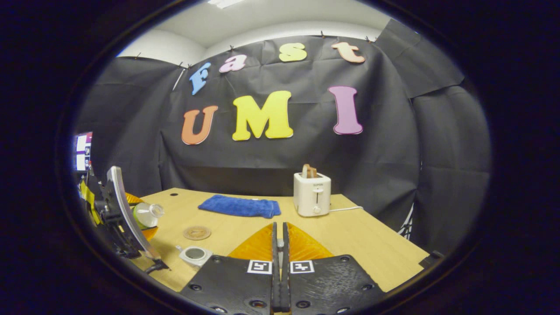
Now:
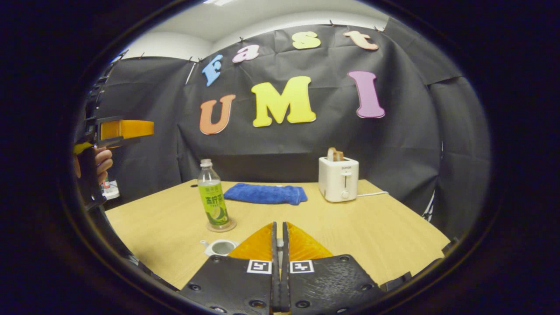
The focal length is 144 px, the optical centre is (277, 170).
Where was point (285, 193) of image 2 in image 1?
[259, 206]
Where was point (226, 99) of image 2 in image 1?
[209, 109]
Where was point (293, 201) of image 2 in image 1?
[266, 214]
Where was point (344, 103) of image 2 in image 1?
[322, 119]
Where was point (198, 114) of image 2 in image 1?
[181, 123]
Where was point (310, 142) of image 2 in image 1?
[287, 158]
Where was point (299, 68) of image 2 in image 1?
[282, 82]
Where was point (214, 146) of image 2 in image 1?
[194, 156]
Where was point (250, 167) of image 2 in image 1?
[227, 179]
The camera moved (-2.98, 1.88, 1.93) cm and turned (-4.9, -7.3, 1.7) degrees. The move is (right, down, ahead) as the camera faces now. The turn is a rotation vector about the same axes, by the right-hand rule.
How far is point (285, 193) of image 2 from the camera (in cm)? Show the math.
In image 1: (259, 206)
Lens distortion: too large to triangulate
Estimated depth ≈ 63.3 cm
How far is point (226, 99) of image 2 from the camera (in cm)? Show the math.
In image 1: (209, 109)
Lens distortion: too large to triangulate
Estimated depth ≈ 82.1 cm
